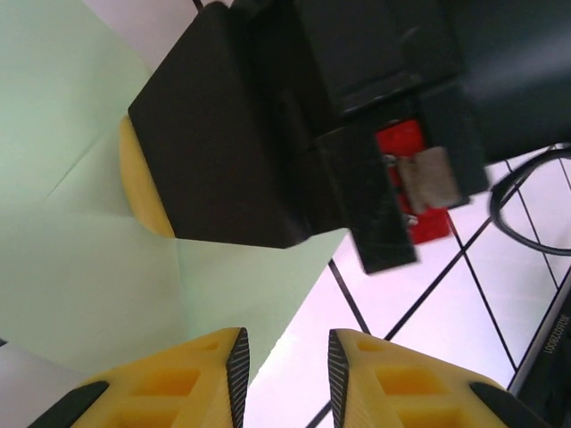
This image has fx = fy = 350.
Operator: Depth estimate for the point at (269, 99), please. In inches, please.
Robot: From where the picture was taken, the point at (269, 99) is about 3.2 inches away.
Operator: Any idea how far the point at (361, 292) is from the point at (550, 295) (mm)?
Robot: Measured point to point, the point at (361, 292) and the point at (550, 295) are 216 millimeters apart.
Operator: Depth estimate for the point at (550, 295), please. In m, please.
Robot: The estimated depth of the point at (550, 295) from the camera is 0.291 meters.
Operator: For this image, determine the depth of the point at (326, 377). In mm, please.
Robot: From the viewpoint of this photo, the point at (326, 377) is 161 millimeters away.
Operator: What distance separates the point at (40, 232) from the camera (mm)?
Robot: From the viewpoint of this photo, the point at (40, 232) is 110 millimeters away.
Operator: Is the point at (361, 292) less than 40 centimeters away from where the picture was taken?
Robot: yes
